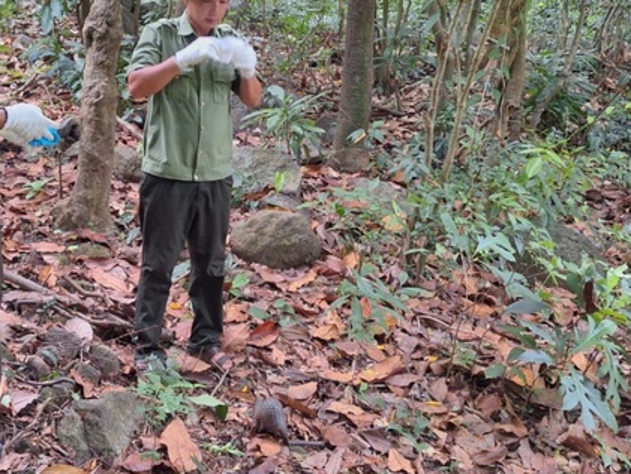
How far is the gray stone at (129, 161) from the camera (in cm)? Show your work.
Endpoints: (127, 145), (127, 182)
True size ≈ 27.2 cm
Apparent size = 182 - 145 = 37 px
Focal length ≈ 780 px
Depth = focal length * true size / apparent size = 780 * 27.2 / 37 = 573.4 cm
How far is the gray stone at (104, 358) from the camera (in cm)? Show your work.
Endpoints: (90, 344), (119, 375)
True size ≈ 19.0 cm
Apparent size = sqrt((119 - 90)^2 + (375 - 344)^2) = 42 px
Depth = focal length * true size / apparent size = 780 * 19.0 / 42 = 352.9 cm
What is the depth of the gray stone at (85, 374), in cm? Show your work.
Endpoints: (75, 364), (99, 383)
True size ≈ 13.3 cm
Apparent size = sqrt((99 - 75)^2 + (383 - 364)^2) = 31 px
Depth = focal length * true size / apparent size = 780 * 13.3 / 31 = 334.6 cm
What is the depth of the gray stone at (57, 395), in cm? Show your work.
Endpoints: (40, 391), (74, 391)
True size ≈ 13.8 cm
Apparent size = 74 - 40 = 34 px
Depth = focal length * true size / apparent size = 780 * 13.8 / 34 = 316.6 cm
